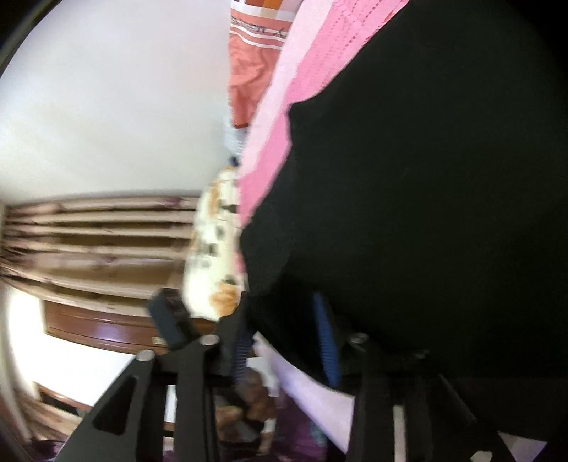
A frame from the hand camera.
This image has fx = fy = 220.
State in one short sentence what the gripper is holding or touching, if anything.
The gripper appears to be touching the edge of a black cloth.
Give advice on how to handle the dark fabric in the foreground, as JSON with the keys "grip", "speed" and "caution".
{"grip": "pinch an edge or corner gently but firmly", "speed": "slow and smooth", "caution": "avoid snagging or pulling up the bedding underneath"}
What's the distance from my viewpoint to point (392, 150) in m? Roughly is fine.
Approximately 0.09 m
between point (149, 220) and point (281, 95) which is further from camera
Point (149, 220)
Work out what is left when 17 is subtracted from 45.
28
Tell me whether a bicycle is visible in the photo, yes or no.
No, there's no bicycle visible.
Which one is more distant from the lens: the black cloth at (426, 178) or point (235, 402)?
Point (235, 402)
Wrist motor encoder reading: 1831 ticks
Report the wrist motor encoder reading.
1831 ticks
